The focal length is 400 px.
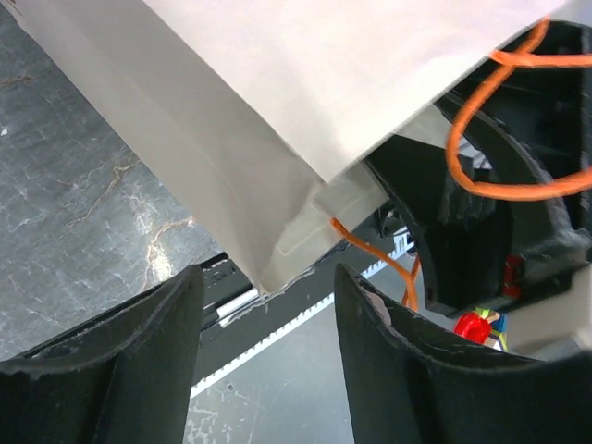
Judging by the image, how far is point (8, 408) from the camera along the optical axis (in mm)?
43

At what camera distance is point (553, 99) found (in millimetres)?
169

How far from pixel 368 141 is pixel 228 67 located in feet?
0.139

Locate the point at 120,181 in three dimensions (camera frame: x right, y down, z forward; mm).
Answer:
(-145, -33, 322)

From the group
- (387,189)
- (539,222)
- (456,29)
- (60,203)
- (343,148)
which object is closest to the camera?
(343,148)

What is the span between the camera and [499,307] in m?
0.197

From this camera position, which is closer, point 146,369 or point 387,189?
point 146,369

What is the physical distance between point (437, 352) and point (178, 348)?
0.067m

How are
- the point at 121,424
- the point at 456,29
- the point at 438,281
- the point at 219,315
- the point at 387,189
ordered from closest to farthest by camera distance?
the point at 121,424, the point at 456,29, the point at 438,281, the point at 387,189, the point at 219,315

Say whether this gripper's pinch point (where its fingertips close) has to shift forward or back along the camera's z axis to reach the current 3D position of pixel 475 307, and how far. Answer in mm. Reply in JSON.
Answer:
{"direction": "forward", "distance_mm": 56}

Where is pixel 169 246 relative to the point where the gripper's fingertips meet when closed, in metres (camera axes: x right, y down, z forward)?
(-0.106, 0.004, 0.214)

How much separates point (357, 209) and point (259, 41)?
16.6 centimetres

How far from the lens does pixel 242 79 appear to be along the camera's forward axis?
4.12 inches

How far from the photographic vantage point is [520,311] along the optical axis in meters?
0.184

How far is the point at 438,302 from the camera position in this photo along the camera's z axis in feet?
0.730

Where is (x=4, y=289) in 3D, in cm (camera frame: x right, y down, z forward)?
(-21.6, 5.0, 28.1)

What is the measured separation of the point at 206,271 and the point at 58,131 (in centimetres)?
18.0

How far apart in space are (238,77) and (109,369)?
0.077 m

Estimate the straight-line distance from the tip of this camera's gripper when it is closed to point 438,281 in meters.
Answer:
0.119

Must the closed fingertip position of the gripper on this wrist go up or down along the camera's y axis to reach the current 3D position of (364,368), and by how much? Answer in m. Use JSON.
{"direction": "down", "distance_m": 0.018}

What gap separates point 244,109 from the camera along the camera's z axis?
0.346 ft

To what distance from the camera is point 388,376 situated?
0.267 ft

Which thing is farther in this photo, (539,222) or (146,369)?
(539,222)

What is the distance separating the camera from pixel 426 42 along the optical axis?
117mm

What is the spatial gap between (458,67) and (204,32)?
0.234 ft

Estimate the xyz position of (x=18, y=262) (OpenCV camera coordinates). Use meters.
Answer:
(-0.207, 0.030, 0.285)

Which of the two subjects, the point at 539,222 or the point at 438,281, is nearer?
the point at 539,222
